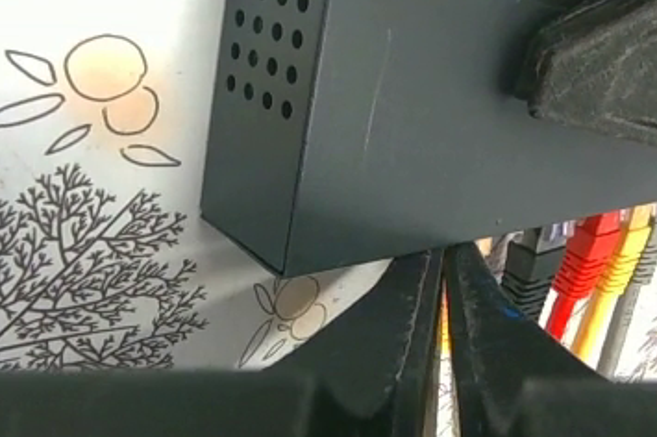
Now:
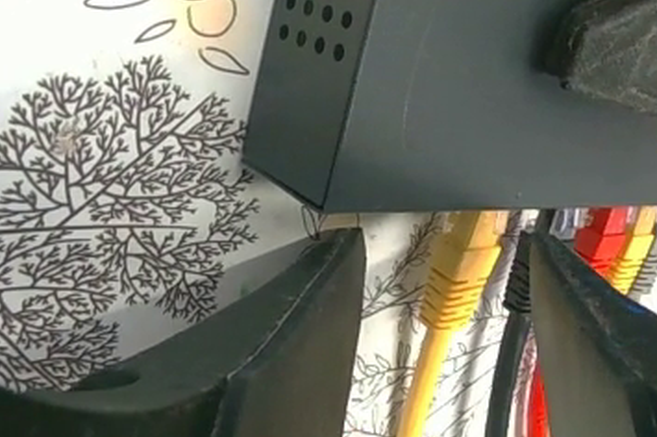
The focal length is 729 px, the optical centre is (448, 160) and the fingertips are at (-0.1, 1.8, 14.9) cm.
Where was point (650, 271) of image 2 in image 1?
[649, 261]
